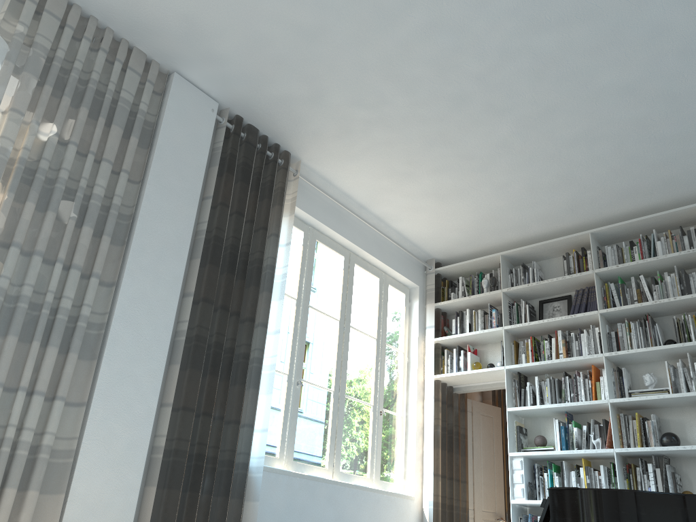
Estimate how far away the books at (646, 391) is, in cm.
466.1
